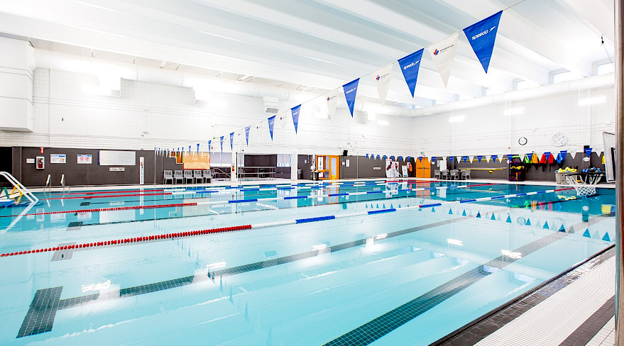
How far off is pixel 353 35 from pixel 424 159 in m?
16.2

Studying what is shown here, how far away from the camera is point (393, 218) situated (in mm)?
5939

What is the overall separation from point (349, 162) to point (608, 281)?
18.7 m

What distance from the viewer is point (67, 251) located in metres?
3.69

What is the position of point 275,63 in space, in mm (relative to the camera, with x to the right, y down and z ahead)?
(-1315, -3986, 10851)

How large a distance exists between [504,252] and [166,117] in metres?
15.0

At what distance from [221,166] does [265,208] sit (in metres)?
17.1

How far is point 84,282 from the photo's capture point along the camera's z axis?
2.75m

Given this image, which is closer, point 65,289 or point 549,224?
point 65,289

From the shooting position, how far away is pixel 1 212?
642cm

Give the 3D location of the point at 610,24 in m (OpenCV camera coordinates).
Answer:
(7.59, -3.78, 7.61)

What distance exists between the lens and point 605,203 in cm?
808

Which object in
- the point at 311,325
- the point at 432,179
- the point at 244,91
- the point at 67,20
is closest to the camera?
the point at 311,325

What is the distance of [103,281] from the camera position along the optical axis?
2.78 meters

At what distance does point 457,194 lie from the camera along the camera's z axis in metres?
10.7

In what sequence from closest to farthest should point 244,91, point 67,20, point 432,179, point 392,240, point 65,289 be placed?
1. point 65,289
2. point 392,240
3. point 67,20
4. point 244,91
5. point 432,179

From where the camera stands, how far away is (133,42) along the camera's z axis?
9.37 m

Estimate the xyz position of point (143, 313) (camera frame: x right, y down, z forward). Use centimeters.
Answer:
(-124, 103, 218)

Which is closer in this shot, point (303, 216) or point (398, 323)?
point (398, 323)

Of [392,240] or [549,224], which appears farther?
[549,224]

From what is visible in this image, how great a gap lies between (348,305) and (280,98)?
14.9m

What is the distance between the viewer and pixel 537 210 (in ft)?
22.3

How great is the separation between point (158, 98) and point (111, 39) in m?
5.49
